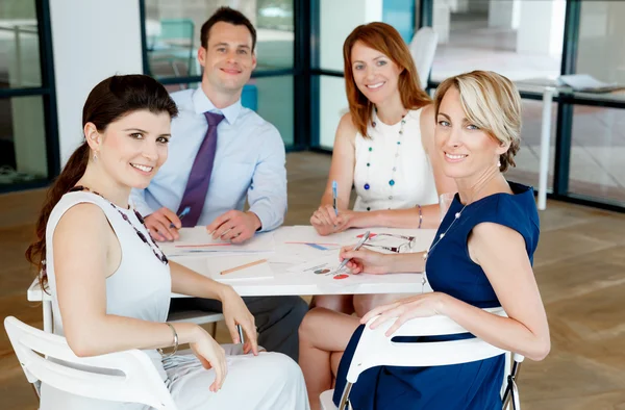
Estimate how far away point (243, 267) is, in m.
2.463
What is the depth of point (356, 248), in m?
2.482
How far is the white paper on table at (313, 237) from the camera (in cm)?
277.9
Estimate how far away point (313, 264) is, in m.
2.471
